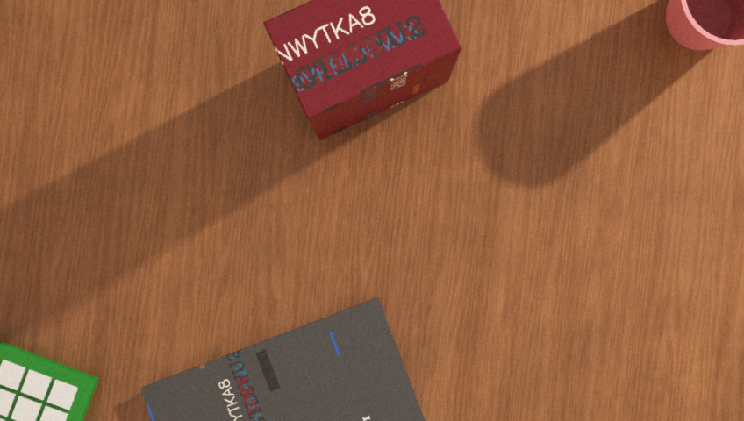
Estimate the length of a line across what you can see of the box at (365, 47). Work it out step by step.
Physical span ≈ 9.7 cm
Edge pixels: (290, 82), (444, 11)
Span in the image = √((444 - 290)² + (82 - 11)²) = 170 px
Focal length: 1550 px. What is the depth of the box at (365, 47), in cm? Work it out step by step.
Depth = focal length · physical span / span in the image = 1550 · 9.7 / 170 = 88.4 cm
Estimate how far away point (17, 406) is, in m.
1.046
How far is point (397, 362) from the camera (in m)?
1.049
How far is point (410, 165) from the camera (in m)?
1.066
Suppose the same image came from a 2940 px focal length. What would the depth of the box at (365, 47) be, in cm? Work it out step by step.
Depth = focal length · physical span / span in the image = 2940 · 9.7 / 170 = 167.8 cm
